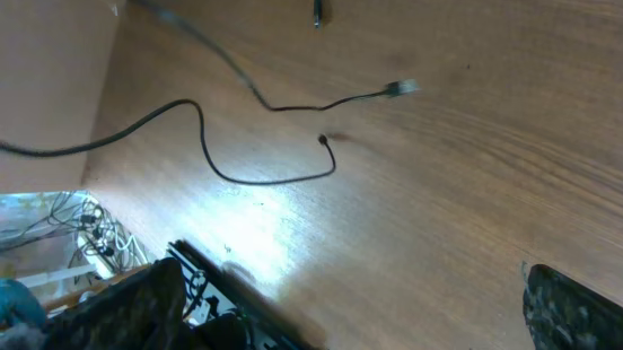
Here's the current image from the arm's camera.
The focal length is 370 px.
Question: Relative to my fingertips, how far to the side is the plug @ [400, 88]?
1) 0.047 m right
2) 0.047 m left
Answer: 1

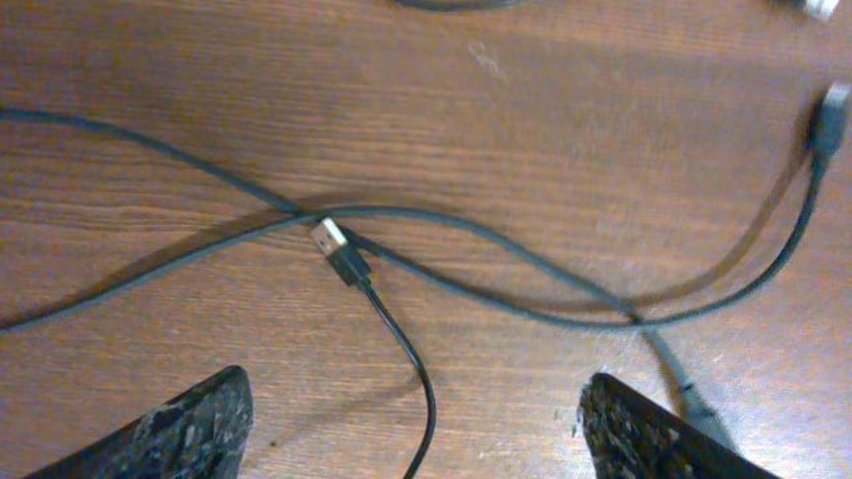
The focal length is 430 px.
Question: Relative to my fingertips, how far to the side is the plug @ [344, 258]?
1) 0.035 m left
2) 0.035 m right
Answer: 1

